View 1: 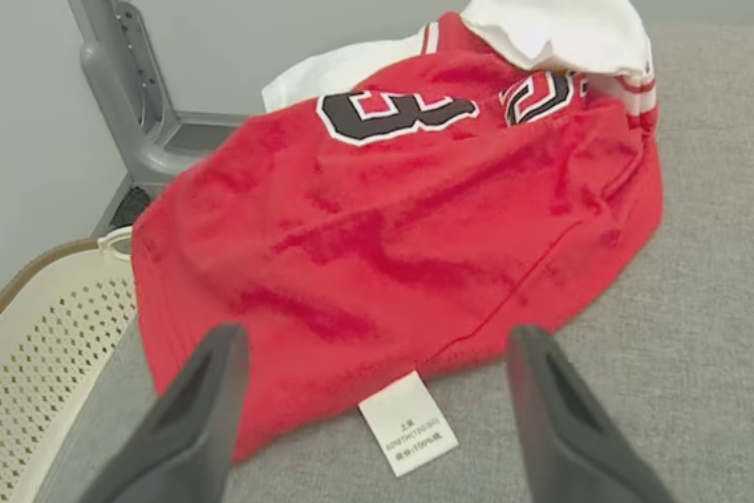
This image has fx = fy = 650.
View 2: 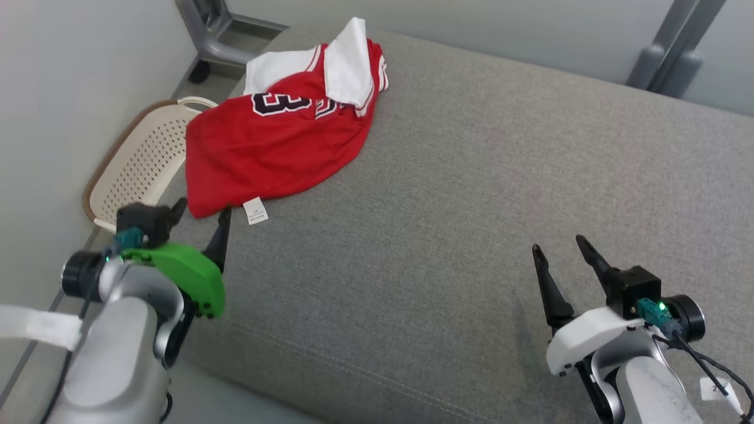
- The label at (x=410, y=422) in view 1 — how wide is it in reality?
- 2.6 centimetres
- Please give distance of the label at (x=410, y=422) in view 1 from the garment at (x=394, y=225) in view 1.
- 8.1 centimetres
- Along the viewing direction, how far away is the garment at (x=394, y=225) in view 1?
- 26.5 centimetres
